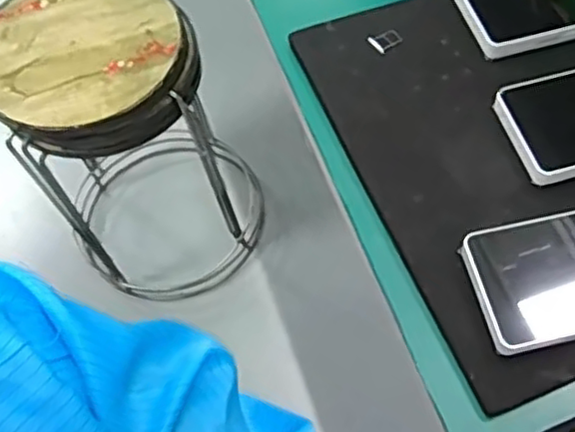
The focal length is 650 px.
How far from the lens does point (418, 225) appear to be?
1.492 feet

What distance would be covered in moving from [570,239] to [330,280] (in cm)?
78.2

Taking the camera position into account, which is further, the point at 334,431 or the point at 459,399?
the point at 334,431

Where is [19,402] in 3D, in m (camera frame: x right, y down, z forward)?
(-0.094, 0.066, 0.239)

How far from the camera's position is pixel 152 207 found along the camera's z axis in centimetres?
139.2

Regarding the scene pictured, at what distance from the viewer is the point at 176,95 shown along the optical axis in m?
0.911

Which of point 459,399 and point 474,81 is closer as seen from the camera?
point 459,399

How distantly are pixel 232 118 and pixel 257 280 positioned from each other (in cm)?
42.6

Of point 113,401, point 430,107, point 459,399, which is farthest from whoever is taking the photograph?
point 430,107

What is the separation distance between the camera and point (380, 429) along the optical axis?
1019 millimetres

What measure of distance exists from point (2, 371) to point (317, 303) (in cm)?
95.1

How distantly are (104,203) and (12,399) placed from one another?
120.5cm

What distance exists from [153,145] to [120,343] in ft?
3.731

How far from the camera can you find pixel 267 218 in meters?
1.330

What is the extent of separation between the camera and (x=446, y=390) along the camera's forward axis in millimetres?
405

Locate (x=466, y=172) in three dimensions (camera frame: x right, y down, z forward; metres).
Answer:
(0.134, -0.033, 0.471)

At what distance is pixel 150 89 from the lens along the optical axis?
2.891 ft

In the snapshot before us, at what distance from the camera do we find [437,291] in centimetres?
43.0

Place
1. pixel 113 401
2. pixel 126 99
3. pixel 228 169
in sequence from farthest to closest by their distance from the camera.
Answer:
pixel 228 169, pixel 126 99, pixel 113 401

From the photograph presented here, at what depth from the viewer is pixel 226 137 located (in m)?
1.488

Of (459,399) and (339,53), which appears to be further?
(339,53)

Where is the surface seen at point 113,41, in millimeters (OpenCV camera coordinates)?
(-236, -239, 932)

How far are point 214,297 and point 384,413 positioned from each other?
16.14 inches
